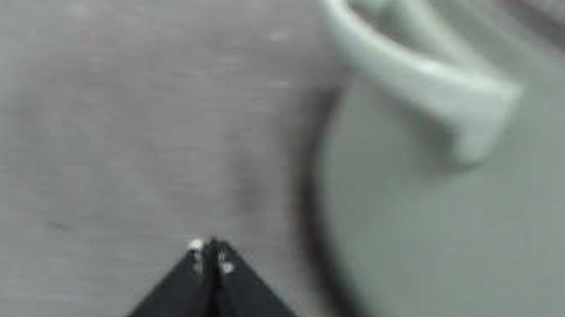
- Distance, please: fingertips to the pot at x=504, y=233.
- 114 mm.
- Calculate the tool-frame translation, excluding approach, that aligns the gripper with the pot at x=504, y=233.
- Right 81 mm / down 34 mm.
